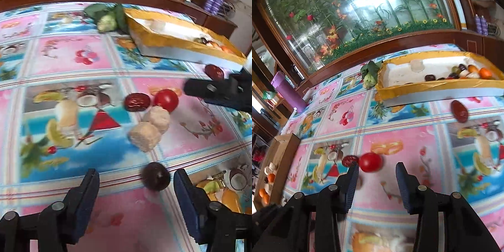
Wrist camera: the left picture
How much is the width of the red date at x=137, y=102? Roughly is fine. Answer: Probably around 2 centimeters.
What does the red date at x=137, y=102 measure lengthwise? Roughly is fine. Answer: About 3 centimeters, I think.
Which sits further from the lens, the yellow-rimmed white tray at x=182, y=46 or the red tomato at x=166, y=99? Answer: The yellow-rimmed white tray is the farther one.
